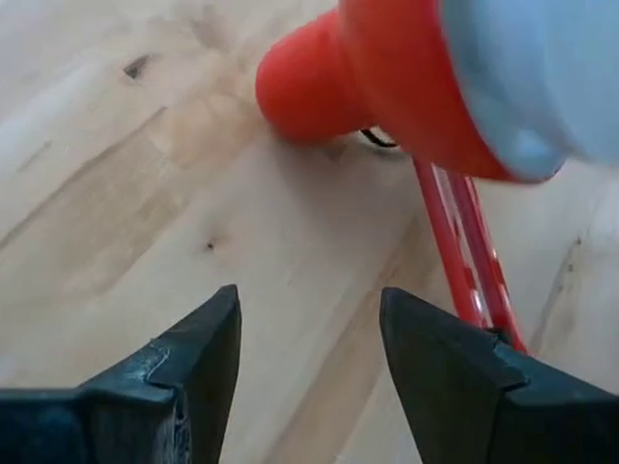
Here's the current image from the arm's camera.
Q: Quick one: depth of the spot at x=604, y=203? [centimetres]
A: 35.4
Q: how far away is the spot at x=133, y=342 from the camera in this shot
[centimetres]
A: 17.5
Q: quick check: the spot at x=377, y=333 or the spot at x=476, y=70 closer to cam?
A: spot at x=476, y=70
